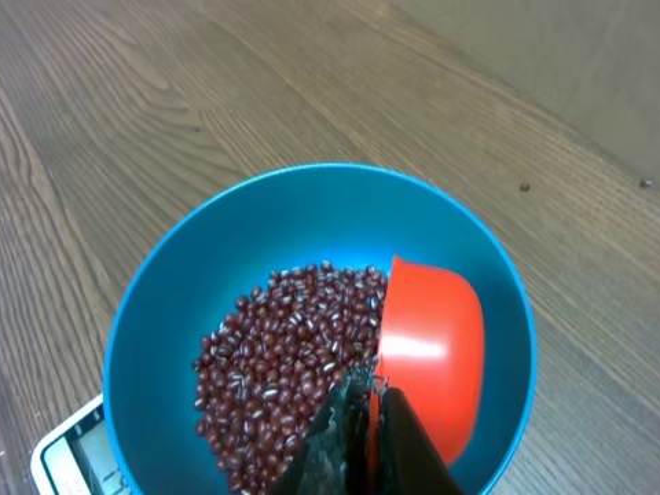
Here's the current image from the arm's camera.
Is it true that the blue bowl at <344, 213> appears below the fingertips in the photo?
No.
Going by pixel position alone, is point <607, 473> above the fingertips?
No.
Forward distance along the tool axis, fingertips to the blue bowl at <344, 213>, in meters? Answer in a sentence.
Counting only the direction the gripper points, the blue bowl at <344, 213> is ahead of the jaw tips by 0.153 meters.
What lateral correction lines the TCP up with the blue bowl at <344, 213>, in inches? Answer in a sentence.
The TCP must translate sideways to align with the blue bowl at <344, 213>, by 0.8 inches left.
